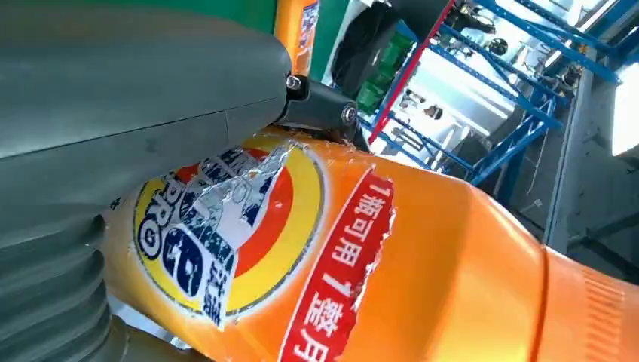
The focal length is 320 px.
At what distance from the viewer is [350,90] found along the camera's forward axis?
44.75 inches
